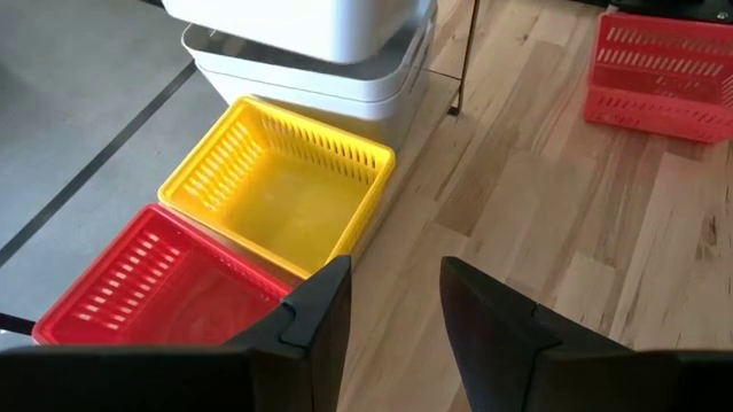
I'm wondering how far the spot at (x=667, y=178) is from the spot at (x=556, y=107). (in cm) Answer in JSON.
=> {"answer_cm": 12.9}
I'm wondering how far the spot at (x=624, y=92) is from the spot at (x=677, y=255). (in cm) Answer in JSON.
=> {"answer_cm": 15.7}
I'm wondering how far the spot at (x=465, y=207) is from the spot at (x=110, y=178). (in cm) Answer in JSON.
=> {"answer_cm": 130.3}
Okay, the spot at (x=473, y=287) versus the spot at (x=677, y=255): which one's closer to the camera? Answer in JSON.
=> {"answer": "spot at (x=473, y=287)"}
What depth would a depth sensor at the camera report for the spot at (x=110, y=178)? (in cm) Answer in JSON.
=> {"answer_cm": 124.6}
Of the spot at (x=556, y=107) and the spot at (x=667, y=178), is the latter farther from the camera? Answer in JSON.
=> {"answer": false}
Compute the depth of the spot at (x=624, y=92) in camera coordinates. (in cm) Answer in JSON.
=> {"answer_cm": 35.0}
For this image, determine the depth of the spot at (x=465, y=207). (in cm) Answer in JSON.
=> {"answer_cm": 36.9}
